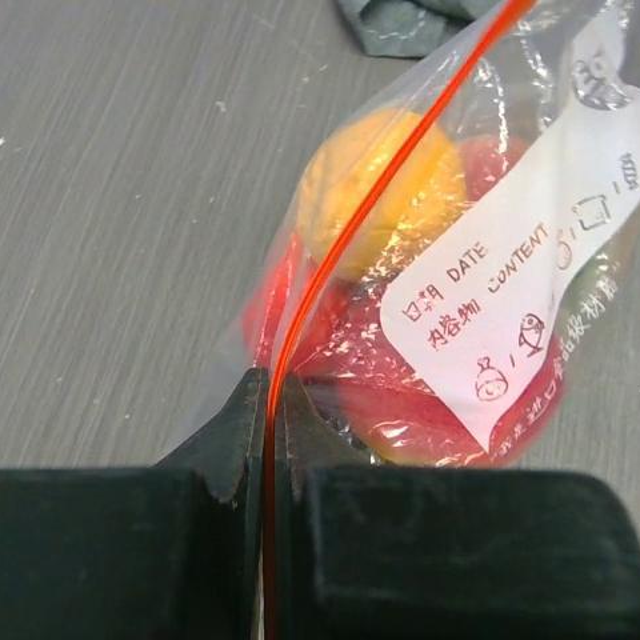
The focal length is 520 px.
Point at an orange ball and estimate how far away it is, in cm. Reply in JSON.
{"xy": [424, 199], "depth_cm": 15.9}
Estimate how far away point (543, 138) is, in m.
0.153
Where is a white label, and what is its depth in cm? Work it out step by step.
Position in the image: (468, 314)
Opposite edges: (428, 384), (621, 84)
Span in the image = √((621 − 428)² + (384 − 84)²) = 357 px
True span ≈ 11.2 cm
Distance = focal length × true span / span in the image = 520 × 11.2 / 357 = 16.3 cm
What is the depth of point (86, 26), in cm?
50.0
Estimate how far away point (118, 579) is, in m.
0.030
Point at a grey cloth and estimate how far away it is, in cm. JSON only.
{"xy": [391, 27], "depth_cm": 41.5}
